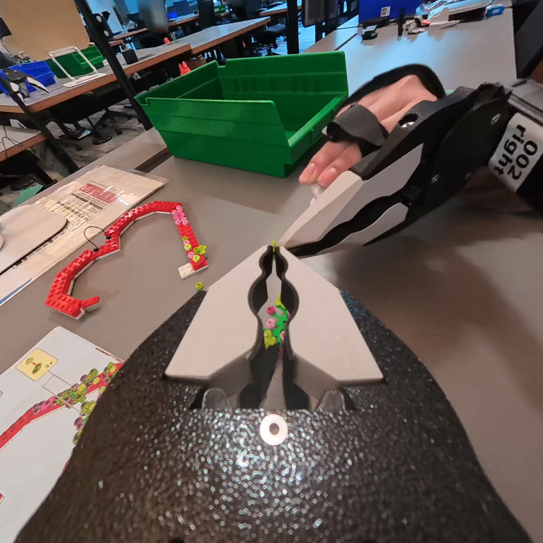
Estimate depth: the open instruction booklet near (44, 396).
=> 7.5 inches
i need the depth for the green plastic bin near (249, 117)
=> 11.5 inches
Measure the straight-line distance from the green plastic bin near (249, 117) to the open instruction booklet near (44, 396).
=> 14.1 inches
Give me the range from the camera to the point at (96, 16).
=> 17.4 inches
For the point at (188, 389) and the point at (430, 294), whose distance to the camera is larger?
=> The point at (430, 294)
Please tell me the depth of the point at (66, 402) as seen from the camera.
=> 7.3 inches
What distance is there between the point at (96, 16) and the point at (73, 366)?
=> 25.4 inches
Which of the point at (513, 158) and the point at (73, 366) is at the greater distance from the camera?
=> The point at (73, 366)
